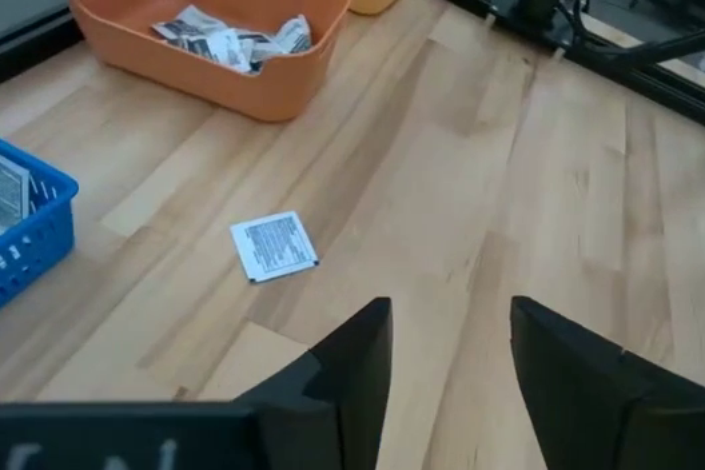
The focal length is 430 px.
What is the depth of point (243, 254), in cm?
29.8
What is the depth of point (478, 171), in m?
0.421
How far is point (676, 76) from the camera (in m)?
0.642
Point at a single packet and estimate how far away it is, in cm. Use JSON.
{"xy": [274, 246], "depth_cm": 30.9}
